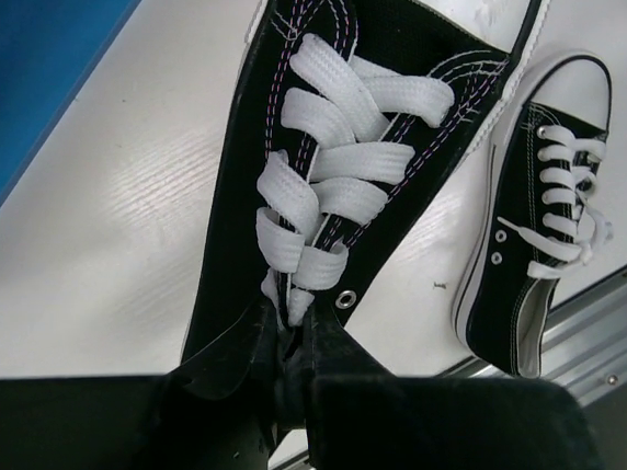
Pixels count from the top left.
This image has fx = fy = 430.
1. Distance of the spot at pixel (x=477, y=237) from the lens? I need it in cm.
Approximately 36.8 cm.
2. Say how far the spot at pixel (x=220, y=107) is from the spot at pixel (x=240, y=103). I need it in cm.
Approximately 21.0 cm.
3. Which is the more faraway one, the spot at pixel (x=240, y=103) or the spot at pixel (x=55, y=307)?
The spot at pixel (x=55, y=307).
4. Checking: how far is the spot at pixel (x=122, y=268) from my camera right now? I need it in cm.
Approximately 33.4 cm.
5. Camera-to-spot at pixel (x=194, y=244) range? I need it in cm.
Approximately 33.8 cm.
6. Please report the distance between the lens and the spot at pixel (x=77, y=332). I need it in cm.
Approximately 33.4 cm.
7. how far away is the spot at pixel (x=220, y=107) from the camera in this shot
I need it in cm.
Approximately 33.0 cm.
